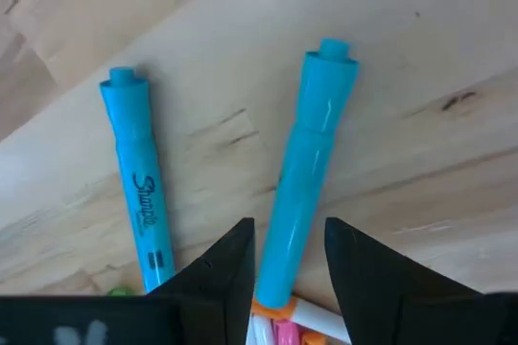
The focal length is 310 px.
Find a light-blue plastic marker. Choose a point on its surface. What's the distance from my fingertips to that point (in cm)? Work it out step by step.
Where the fingertips would meet: at (290, 226), depth ~ 10.9 cm
Light-blue plastic marker: at (330, 70), depth ~ 9.7 cm
Forward = object depth - fingertip depth = 9.7 - 10.9 = -1.2 cm
Right of the fingertips ~ 1.1 cm
Down from the fingertips ~ -5.1 cm
Total distance = sqrt(forward**2 + right**2 + down**2) = sqrt((-1.2)**2 + 1.1**2 + (-5.1)**2) = 5.4 cm
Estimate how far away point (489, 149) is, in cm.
10.8
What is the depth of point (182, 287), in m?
0.061
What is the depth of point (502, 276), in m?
0.129
